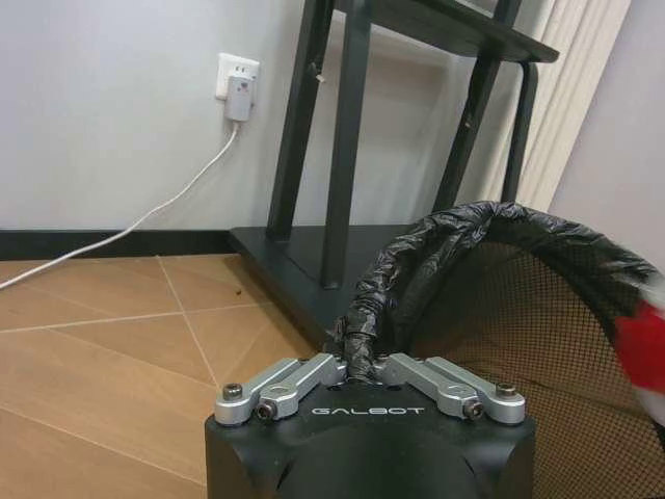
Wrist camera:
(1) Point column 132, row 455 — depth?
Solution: The camera is 45.6 cm from point column 132, row 455.
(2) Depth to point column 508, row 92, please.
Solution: Looks like 108.8 cm.
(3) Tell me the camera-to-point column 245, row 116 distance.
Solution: Around 83.4 cm.
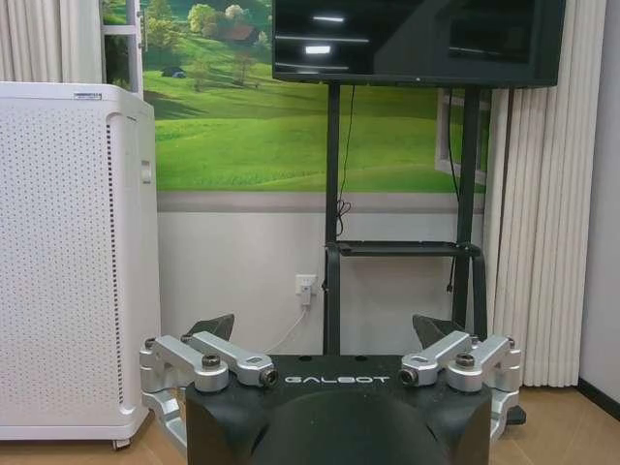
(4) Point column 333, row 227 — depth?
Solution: The camera is 141.4 cm from point column 333, row 227.
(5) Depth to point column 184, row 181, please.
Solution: Looks like 152.8 cm.
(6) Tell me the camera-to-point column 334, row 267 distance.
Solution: Around 131.7 cm.
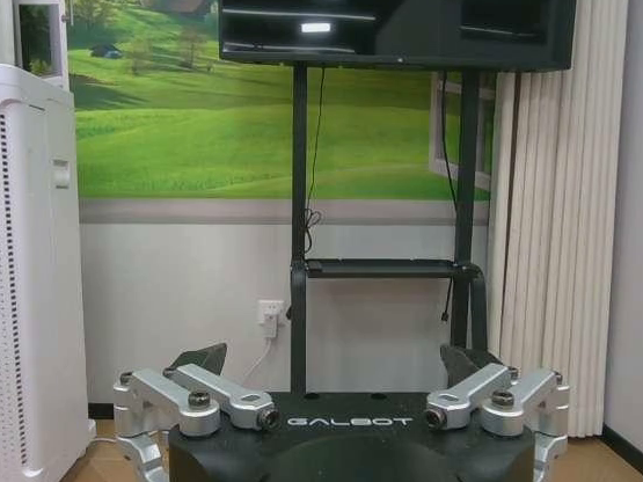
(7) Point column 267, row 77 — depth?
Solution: The camera is 145.3 cm from point column 267, row 77.
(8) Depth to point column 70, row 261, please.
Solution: Looks like 119.3 cm.
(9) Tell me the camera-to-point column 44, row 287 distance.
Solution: Around 106.1 cm.
